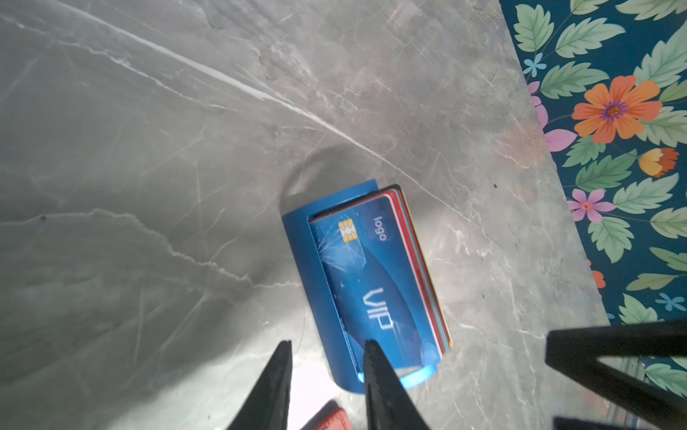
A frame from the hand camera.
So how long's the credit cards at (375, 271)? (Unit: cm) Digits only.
9.1
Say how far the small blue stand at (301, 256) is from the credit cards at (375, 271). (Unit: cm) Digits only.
4.6
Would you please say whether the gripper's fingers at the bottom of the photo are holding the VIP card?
No, the gripper's fingers are not holding the VIP card.
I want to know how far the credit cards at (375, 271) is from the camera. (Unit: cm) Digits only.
13.1
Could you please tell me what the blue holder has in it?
The blue holder has a stack of plastic cards in it.
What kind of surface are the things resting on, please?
A grey, marble-patterned surface
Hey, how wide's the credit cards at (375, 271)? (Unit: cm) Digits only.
5.4
